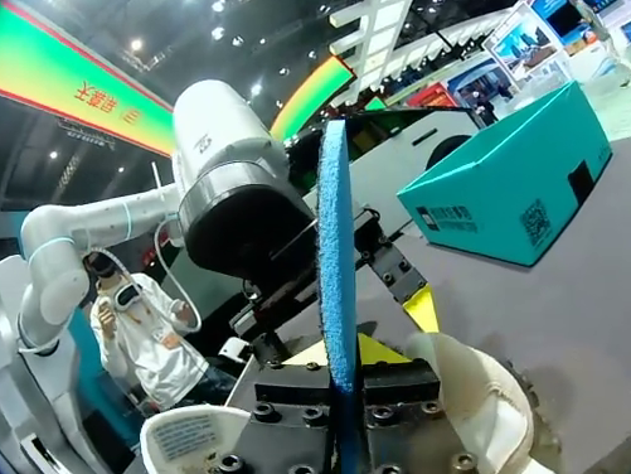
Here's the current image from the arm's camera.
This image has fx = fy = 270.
<question>what is distance between the spot at column 388, row 300 and the spot at column 428, row 24
In millimeters, please. Return JSON.</question>
<answer>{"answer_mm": 9042}</answer>
<question>Distance of the spot at column 130, row 168 relative to the spot at column 518, row 243 in millimeters? Return JSON.</question>
<answer>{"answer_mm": 7393}</answer>
<question>Can you tell how far the spot at column 257, row 64 is from the camera in millimeters? Return JSON.</question>
<answer>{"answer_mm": 5716}</answer>
<question>The spot at column 257, row 64 from the spot at column 437, row 236, distance in millimeters? Return JSON.</question>
<answer>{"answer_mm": 7048}</answer>
<question>Say whether the spot at column 553, row 204 sits closer to the lens than the spot at column 428, row 24 does. Return JSON.</question>
<answer>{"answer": true}</answer>
<question>Is the spot at column 518, row 243 more in the foreground than the spot at column 130, row 168? Return JSON.</question>
<answer>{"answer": true}</answer>
